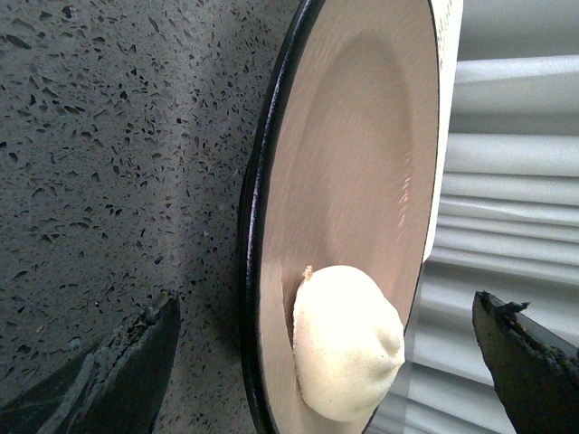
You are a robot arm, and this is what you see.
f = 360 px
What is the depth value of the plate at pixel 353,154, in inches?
7.8 in
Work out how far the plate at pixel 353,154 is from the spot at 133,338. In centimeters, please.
15.2 cm
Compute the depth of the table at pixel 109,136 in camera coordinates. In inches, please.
3.8 in
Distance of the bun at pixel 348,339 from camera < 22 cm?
yes
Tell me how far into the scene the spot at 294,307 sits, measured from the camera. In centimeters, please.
13.4 cm
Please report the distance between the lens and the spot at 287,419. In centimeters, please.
10.9 cm
